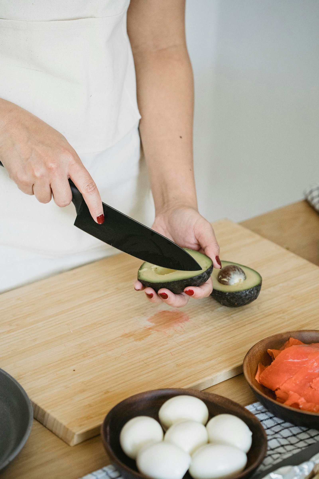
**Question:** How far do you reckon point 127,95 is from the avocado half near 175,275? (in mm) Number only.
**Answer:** 333

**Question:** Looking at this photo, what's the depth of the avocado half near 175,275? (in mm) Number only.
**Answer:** 937

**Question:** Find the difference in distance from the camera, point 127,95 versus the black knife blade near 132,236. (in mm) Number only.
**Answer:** 159

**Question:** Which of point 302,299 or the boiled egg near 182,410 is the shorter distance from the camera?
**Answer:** boiled egg near 182,410

